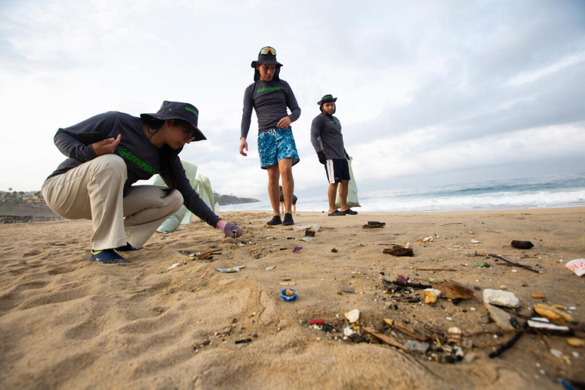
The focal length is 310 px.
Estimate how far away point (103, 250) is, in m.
1.282
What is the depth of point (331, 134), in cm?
309.7
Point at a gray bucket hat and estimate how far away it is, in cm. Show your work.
Pixel: (178, 114)
Endpoints: (140, 114), (206, 139)
Apparent size = √((206 - 140)² + (139 - 114)²) = 71 px
Real size ≈ 31.1 cm
Distance from the camera = focal length · real size / apparent size = 310 · 31.1 / 71 = 135.8 cm
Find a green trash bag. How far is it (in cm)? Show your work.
Pixel: (183, 210)
Endpoints: (170, 232), (189, 163)
Apparent size = √((189 - 170)² + (232 - 163)²) = 72 px
Real size ≈ 59.2 cm
Distance from the camera = focal length · real size / apparent size = 310 · 59.2 / 72 = 254.9 cm
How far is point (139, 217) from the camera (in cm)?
159.8
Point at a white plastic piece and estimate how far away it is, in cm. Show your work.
Pixel: (501, 298)
Endpoints: (483, 294), (519, 302)
Apparent size = √((519 - 483)² + (302 - 294)²) = 37 px
Real size ≈ 8.9 cm
Distance from the camera = focal length · real size / apparent size = 310 · 8.9 / 37 = 74.6 cm
